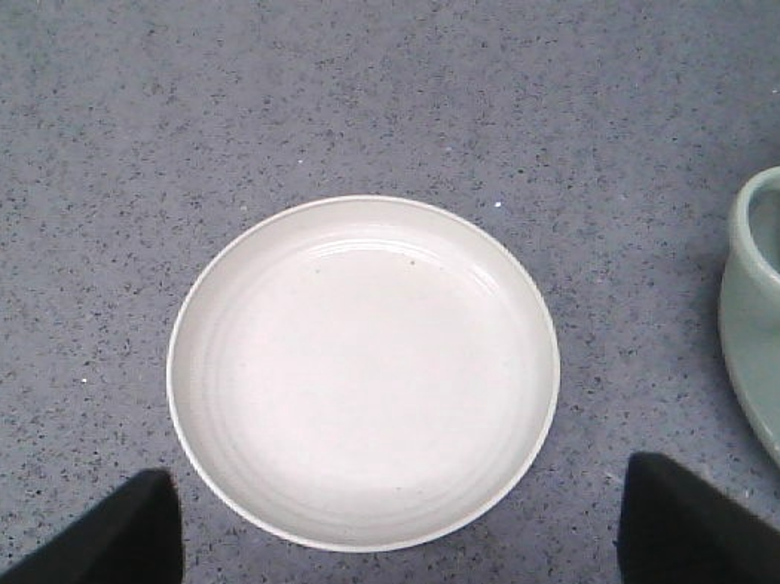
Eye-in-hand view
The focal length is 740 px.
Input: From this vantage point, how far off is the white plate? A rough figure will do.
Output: about 15 inches
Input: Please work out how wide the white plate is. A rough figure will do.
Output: about 8 inches
